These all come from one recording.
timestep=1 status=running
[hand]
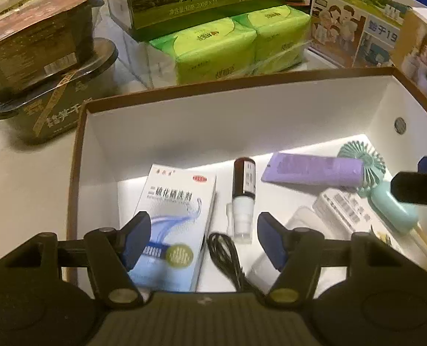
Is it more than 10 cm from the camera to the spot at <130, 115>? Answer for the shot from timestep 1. Yes
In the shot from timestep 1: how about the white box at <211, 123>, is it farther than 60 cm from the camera No
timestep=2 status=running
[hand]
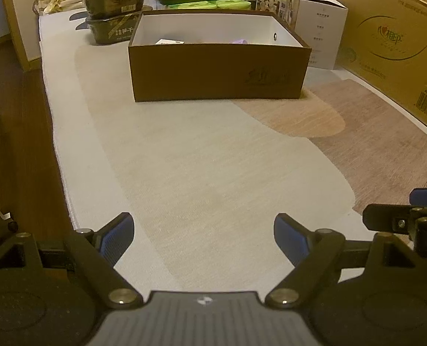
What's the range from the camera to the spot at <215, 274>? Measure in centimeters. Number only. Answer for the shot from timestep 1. 24.4
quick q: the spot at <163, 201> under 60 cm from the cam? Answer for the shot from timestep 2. Yes
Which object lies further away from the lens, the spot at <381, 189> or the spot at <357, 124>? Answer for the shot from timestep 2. spot at <357, 124>
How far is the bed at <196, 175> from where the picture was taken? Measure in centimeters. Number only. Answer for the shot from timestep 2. 39.7
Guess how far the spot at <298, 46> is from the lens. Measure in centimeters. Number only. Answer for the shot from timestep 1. 40.5
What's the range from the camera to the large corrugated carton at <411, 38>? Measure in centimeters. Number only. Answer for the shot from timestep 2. 46.0
